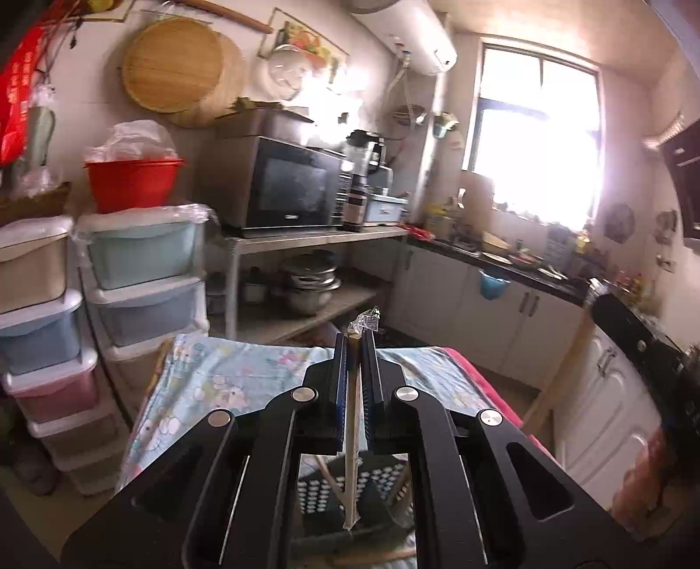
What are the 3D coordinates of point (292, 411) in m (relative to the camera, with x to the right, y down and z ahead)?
(-0.016, 0.038, 0.070)

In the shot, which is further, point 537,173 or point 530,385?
point 537,173

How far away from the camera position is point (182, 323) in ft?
2.10

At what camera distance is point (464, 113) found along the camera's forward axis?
1707 mm

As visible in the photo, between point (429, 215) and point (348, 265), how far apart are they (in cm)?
75.1

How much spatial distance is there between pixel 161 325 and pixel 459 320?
1496 mm

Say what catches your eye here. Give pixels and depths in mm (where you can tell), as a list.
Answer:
- cartoon-print cloth [206,377]: 472 mm
- wooden chopstick [352,447]
- dark slotted basket [376,502]: 227 mm

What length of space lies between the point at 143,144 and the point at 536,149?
92.82 inches

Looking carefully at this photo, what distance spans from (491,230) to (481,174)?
43.7cm

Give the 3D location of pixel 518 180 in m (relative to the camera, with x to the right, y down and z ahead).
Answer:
(1.312, -0.765, 1.691)

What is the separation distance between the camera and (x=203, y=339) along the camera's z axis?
0.56 metres

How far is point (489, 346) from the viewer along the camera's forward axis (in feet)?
4.71

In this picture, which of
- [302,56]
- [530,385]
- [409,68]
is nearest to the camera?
[302,56]

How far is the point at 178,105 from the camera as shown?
603 millimetres

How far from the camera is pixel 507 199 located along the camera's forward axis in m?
1.76

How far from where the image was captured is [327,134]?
1.28 m

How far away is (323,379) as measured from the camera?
8.8cm

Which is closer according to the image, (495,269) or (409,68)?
(495,269)
